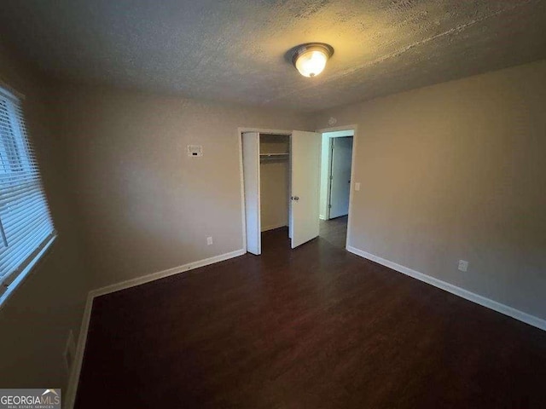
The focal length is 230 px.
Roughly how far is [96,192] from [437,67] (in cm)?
343

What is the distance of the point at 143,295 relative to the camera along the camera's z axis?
2523mm

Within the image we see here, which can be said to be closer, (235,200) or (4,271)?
(4,271)

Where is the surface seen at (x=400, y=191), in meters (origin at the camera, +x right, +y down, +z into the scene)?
(1.61, -0.17, 2.84)

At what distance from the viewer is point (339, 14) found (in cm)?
117

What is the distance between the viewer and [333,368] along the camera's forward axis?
1.63 meters

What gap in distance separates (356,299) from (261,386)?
1338 millimetres

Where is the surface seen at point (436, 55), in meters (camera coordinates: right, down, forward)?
(1.22, -1.11, 1.68)

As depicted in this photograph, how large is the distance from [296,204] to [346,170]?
2.41 m

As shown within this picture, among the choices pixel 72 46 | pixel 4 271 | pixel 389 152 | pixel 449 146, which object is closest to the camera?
pixel 4 271

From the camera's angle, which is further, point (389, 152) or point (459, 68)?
point (389, 152)

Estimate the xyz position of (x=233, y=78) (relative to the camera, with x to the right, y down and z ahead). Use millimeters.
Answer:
(-364, -1155, 2066)

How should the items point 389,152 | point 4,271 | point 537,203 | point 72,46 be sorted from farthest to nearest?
point 389,152 > point 537,203 > point 72,46 > point 4,271

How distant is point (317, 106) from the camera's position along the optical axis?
338 cm

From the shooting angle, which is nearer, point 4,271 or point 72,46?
point 4,271

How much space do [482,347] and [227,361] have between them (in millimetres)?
2025

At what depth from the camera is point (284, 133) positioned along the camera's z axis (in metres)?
3.59

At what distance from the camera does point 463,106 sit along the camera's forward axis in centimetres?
221

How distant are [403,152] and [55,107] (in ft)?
12.1

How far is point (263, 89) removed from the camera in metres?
2.42

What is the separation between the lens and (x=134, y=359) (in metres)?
1.73

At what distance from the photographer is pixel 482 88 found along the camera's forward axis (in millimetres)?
2080

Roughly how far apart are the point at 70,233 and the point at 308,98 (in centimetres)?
293
